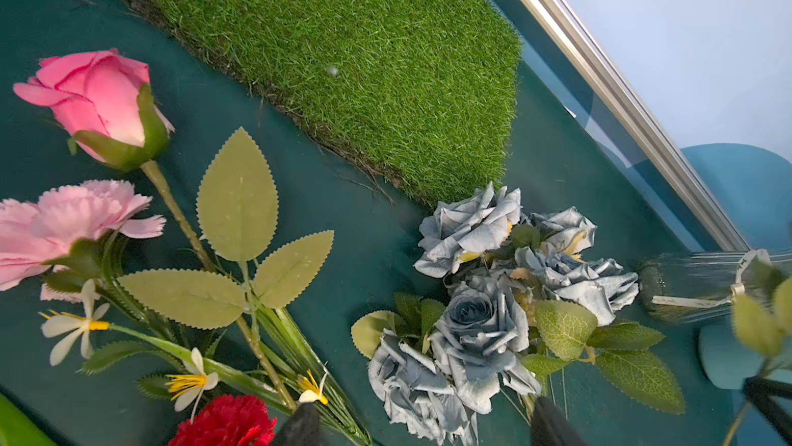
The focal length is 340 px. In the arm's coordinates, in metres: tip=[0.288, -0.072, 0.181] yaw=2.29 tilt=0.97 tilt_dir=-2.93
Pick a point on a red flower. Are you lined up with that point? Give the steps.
Red flower: at (207, 445)
Where the gripper would land if lowered vertically: (280, 363)
Error right in the picture ≈ -0.038 m
Error up in the picture ≈ -0.029 m
Picture right, in the arm's axes = (cos(yaw), sin(yaw)) = (cos(2.29), sin(2.29)) = (-0.659, 0.752)
Picture up, in the arm's axes = (-sin(yaw), cos(yaw)) = (-0.752, -0.659)
Move = error right × picture right + error up × picture up = -0.038 × (-0.659, 0.752) + (-0.029) × (-0.752, -0.659) = (0.047, -0.009) m
Goal = tip + move = (0.288, -0.072) + (0.047, -0.009) = (0.335, -0.081) m
Distance to move = √(0.047² + (-0.009)²) = 0.048 m
Lined up (within 0.02 m)? 0.048 ≥ 0.02, so no
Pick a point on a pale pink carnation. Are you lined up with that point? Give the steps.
Pale pink carnation: at (44, 233)
Where the gripper would land if lowered vertically: (280, 363)
Error right in the picture ≈ -0.114 m
Error up in the picture ≈ 0.056 m
Picture right, in the arm's axes = (cos(yaw), sin(yaw)) = (cos(2.29), sin(2.29)) = (-0.659, 0.752)
Picture up, in the arm's axes = (-sin(yaw), cos(yaw)) = (-0.752, -0.659)
Move = error right × picture right + error up × picture up = -0.114 × (-0.659, 0.752) + 0.056 × (-0.752, -0.659) = (0.033, -0.123) m
Goal = tip + move = (0.288, -0.072) + (0.033, -0.123) = (0.321, -0.195) m
Distance to move = √(0.033² + (-0.123)²) = 0.127 m
Lined up (within 0.02 m)? 0.127 ≥ 0.02, so no
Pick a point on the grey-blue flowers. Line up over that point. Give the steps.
Grey-blue flowers: at (477, 319)
Where the gripper would land if lowered vertically: (280, 363)
Error right in the picture ≈ 0.119 m
Error up in the picture ≈ 0.026 m
Picture right, in the arm's axes = (cos(yaw), sin(yaw)) = (cos(2.29), sin(2.29)) = (-0.659, 0.752)
Picture up, in the arm's axes = (-sin(yaw), cos(yaw)) = (-0.752, -0.659)
Move = error right × picture right + error up × picture up = 0.119 × (-0.659, 0.752) + 0.026 × (-0.752, -0.659) = (-0.098, 0.072) m
Goal = tip + move = (0.288, -0.072) + (-0.098, 0.072) = (0.190, 0.000) m
Distance to move = √((-0.098)² + 0.072²) = 0.122 m
Lined up already (within 0.02 m)? 0.122 ≥ 0.02, so no
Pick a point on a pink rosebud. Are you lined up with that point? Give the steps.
Pink rosebud: at (96, 101)
Where the gripper would land if lowered vertically: (280, 363)
Error right in the picture ≈ -0.110 m
Error up in the picture ≈ 0.117 m
Picture right, in the arm's axes = (cos(yaw), sin(yaw)) = (cos(2.29), sin(2.29)) = (-0.659, 0.752)
Picture up, in the arm's axes = (-sin(yaw), cos(yaw)) = (-0.752, -0.659)
Move = error right × picture right + error up × picture up = -0.110 × (-0.659, 0.752) + 0.117 × (-0.752, -0.659) = (-0.015, -0.160) m
Goal = tip + move = (0.288, -0.072) + (-0.015, -0.160) = (0.273, -0.232) m
Distance to move = √((-0.015)² + (-0.160)²) = 0.161 m
Lined up (within 0.02 m)? 0.161 ≥ 0.02, so no
